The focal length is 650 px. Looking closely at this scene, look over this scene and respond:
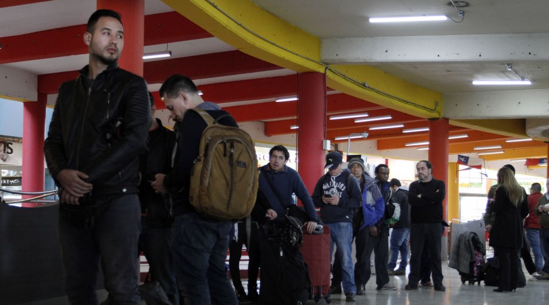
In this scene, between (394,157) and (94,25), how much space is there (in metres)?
27.5

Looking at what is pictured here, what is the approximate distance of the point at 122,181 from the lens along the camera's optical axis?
2684mm

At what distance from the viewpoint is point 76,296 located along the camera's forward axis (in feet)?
8.82

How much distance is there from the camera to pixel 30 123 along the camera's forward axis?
1532 centimetres

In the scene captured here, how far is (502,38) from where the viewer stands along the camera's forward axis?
10.8 meters

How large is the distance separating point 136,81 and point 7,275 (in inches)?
78.3

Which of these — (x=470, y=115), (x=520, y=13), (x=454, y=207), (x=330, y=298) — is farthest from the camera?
(x=454, y=207)

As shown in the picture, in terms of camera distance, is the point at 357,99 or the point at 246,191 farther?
the point at 357,99

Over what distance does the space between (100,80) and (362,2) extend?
23.5ft

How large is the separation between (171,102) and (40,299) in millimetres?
1744

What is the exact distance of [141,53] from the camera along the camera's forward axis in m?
6.86

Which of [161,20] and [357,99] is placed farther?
[357,99]

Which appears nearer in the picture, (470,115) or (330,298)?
(330,298)

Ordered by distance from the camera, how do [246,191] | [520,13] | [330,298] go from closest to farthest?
[246,191] → [330,298] → [520,13]

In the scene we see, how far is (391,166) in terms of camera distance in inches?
1299

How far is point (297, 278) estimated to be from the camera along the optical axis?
233 inches

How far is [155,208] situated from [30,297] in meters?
1.01

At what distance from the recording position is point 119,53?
2.84 metres

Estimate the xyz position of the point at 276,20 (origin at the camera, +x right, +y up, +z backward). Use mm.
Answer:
(24, 2035, -9984)

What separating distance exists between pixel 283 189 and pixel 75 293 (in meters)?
3.76

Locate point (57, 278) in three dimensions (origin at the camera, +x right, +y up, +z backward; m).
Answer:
(-1.50, -0.87, -4.46)

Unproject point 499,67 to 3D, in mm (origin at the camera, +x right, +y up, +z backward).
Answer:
(4614, 1747, -13297)

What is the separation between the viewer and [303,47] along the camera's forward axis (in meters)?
10.7
